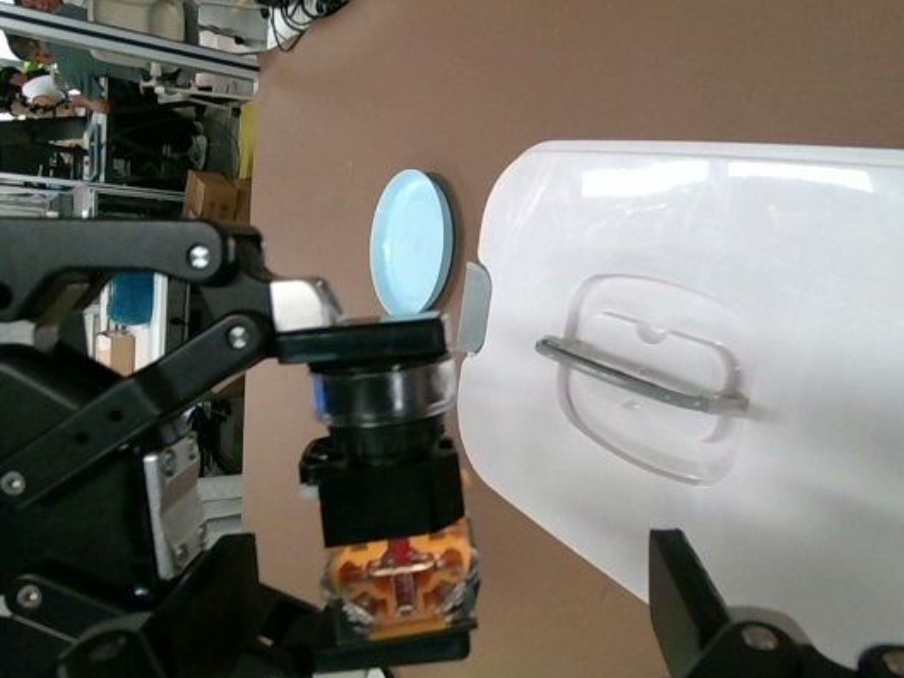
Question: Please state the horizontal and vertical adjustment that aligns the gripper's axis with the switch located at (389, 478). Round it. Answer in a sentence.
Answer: Before approaching the switch located at (389, 478), the arm must first move 1 cm left and 2 cm up.

